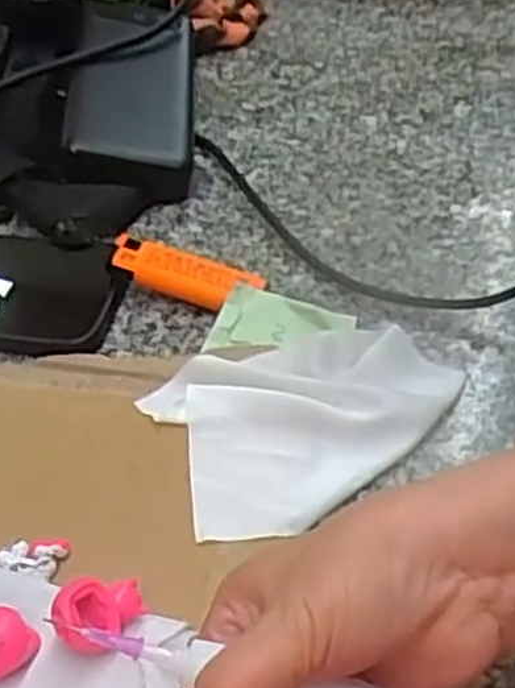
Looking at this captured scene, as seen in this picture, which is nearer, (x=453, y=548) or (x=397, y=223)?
(x=453, y=548)

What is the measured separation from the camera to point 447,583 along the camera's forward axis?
0.246 meters

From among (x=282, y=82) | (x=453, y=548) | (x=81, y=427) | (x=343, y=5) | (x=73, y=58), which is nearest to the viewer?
(x=453, y=548)

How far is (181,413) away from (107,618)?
117mm

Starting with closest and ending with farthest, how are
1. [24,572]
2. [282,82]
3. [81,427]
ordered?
[24,572] → [81,427] → [282,82]

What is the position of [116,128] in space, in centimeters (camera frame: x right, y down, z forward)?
(-7.9, -11.5, 52.2)

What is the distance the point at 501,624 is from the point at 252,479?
137 mm

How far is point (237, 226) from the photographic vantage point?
0.513 meters

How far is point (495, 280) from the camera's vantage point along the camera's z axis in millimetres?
462

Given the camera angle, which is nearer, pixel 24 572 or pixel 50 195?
pixel 24 572

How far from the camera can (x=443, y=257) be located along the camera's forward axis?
479mm

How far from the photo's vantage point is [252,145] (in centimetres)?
57.0

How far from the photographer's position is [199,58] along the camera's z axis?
0.665m

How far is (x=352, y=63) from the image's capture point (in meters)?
0.641

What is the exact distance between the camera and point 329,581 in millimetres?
240

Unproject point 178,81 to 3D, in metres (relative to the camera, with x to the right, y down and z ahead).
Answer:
(-0.050, -0.156, 0.587)

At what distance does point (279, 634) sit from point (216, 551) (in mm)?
108

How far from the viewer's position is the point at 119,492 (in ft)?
1.185

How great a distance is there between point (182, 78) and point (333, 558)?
0.418m

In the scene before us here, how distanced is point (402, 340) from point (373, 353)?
0.062 ft

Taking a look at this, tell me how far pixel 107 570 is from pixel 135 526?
0.021 m

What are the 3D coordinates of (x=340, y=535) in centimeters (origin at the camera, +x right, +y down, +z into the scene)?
(2.4, 5.6, 25.5)

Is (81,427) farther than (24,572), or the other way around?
(81,427)
